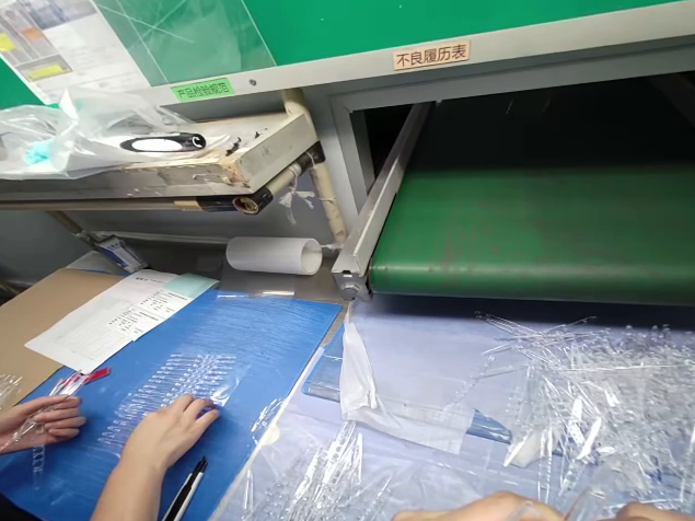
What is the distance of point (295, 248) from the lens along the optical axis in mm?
636

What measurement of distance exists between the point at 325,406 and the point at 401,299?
0.247 meters

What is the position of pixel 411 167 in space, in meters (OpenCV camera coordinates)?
(0.113, -0.213, 0.667)

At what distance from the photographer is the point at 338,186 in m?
0.583

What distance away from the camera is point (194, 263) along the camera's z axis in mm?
792

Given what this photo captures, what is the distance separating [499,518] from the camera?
0.106 meters

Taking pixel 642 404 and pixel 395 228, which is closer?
pixel 642 404

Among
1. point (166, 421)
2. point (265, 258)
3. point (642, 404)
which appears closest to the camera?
point (642, 404)

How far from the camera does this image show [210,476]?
1.160ft

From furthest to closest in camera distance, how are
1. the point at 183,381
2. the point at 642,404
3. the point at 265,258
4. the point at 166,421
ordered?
the point at 265,258
the point at 183,381
the point at 166,421
the point at 642,404

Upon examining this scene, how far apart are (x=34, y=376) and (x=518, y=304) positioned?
1169mm

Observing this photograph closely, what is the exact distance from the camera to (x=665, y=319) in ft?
1.447

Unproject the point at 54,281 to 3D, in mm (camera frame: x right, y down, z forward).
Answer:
(-730, 72, 866)

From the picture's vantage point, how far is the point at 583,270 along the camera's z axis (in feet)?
1.225

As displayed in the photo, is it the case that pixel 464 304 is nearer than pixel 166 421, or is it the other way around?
pixel 166 421

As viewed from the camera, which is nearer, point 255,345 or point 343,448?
point 343,448

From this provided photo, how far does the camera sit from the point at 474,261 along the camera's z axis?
41.3 cm

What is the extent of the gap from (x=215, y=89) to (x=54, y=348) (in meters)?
0.629

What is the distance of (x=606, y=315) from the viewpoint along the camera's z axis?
0.463 m

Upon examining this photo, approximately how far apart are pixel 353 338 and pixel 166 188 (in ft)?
1.123

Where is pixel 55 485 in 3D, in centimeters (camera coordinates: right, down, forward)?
(-37.7, 37.9, 38.0)

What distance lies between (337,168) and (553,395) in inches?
19.75

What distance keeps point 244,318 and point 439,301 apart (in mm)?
333
